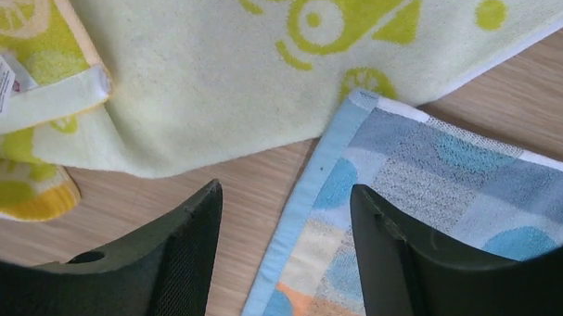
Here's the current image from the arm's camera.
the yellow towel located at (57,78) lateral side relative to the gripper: Left
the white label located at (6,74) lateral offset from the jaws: 161 mm to the left
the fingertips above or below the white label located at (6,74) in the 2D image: Below
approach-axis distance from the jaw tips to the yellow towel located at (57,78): 78 mm
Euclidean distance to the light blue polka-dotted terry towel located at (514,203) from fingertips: 151 mm
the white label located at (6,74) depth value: 204 mm
